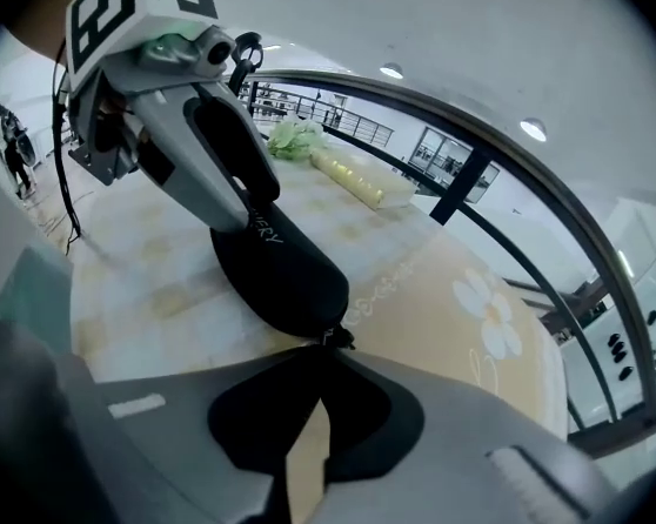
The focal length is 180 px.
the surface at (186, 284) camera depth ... 12.2 centimetres.
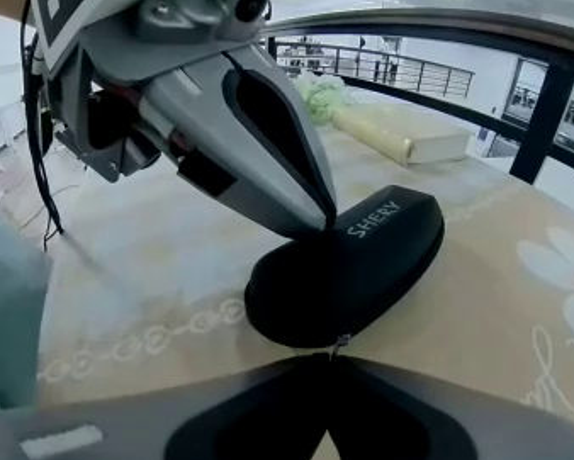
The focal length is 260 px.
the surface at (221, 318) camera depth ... 15.6 centimetres.
